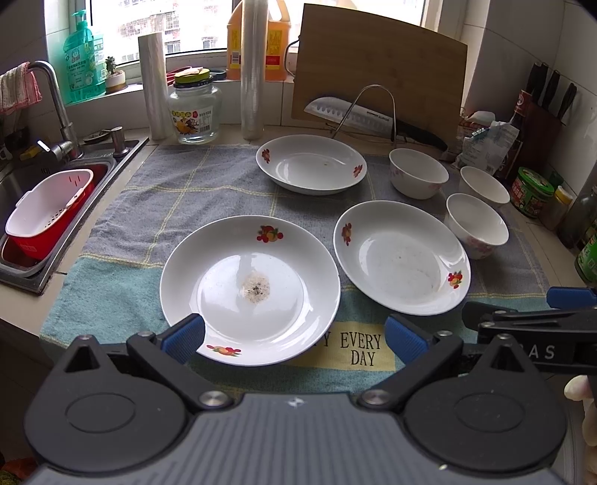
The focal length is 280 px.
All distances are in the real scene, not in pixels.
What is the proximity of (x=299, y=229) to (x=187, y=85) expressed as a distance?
372 millimetres

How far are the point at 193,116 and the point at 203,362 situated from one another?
442 millimetres

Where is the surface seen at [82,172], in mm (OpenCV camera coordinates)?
(-441, -160, 435)

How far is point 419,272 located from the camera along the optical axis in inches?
12.66

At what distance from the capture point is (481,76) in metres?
0.446

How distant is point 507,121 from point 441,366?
0.741m

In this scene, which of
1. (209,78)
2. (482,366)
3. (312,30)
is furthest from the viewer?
(209,78)

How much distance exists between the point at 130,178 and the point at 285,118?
35.9 centimetres

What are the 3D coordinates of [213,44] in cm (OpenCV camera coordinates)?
(-21.2, -53.2, 55.4)

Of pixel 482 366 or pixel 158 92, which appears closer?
pixel 482 366

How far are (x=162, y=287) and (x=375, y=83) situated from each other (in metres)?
0.499

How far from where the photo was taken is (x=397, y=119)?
18.89 inches

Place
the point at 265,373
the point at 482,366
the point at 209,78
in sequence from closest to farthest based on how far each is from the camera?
the point at 482,366 → the point at 265,373 → the point at 209,78

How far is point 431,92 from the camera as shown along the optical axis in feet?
1.467

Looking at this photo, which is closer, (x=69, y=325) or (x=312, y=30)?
(x=69, y=325)

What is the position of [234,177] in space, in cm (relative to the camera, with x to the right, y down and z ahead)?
(-9.6, -11.5, 42.3)

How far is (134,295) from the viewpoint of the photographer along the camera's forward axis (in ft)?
0.893

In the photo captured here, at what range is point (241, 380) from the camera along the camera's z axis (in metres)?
0.229

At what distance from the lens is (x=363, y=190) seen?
43.8 cm

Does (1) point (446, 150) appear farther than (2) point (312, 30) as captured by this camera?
Yes

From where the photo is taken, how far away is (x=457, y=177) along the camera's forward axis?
1.674 feet

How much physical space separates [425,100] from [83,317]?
66.8 cm

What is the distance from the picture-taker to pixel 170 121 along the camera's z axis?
52.6 centimetres
